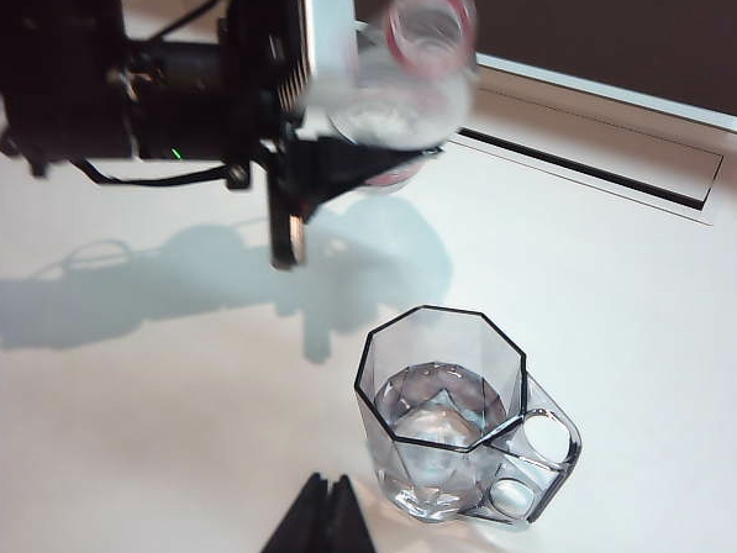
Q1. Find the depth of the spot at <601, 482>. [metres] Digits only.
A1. 0.324

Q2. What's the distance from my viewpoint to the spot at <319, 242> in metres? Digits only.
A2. 0.475

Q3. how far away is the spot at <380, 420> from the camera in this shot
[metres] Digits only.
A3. 0.244

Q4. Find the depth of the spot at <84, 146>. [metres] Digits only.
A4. 0.270

